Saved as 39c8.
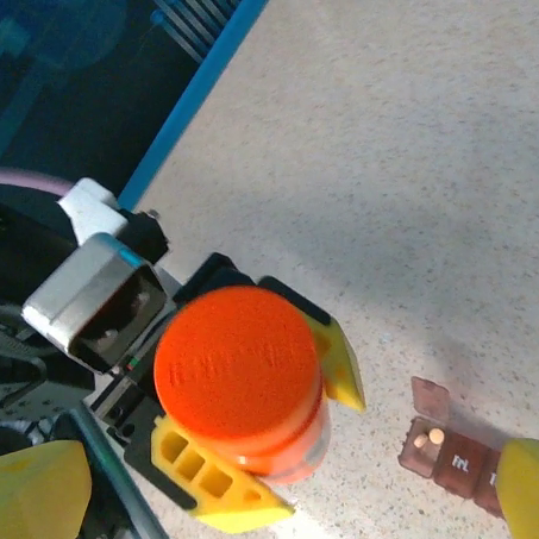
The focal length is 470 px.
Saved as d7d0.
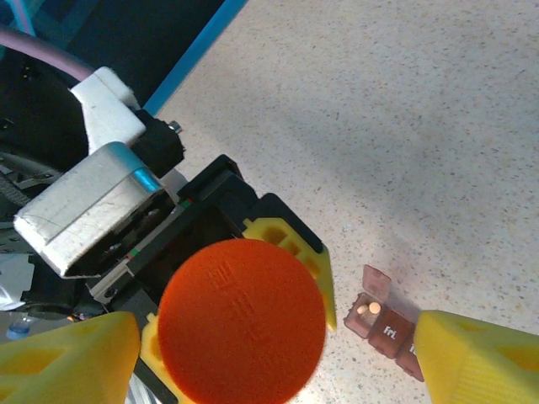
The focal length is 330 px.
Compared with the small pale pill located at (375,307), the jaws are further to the left in the image.
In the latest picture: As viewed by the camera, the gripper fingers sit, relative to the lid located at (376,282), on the left.
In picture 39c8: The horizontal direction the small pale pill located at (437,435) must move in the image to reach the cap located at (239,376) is left.
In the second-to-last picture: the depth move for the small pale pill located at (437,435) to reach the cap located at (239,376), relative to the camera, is closer
